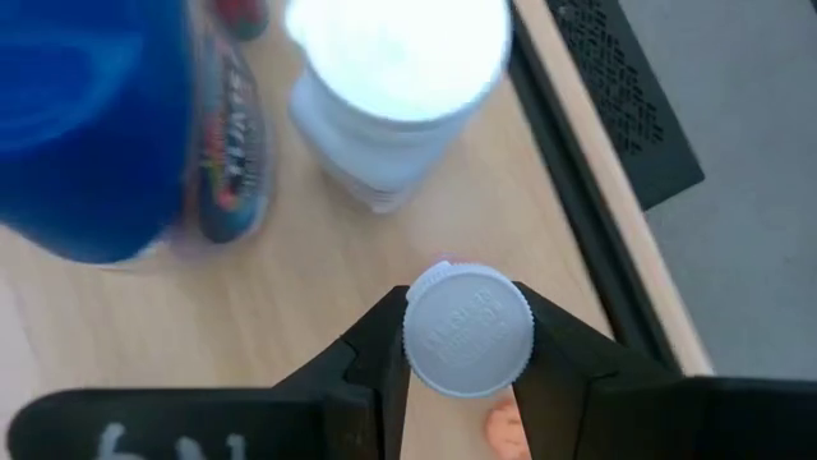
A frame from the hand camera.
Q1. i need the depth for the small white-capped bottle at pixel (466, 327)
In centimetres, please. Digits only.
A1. 8.2

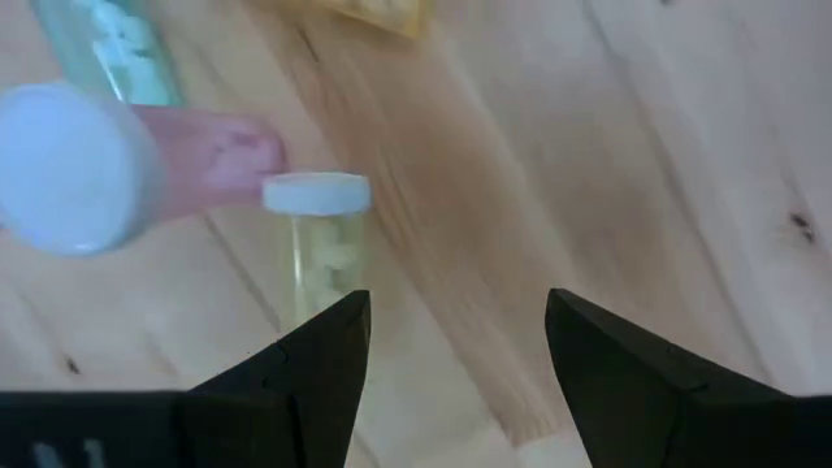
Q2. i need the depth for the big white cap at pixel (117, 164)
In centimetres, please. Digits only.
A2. 6.5

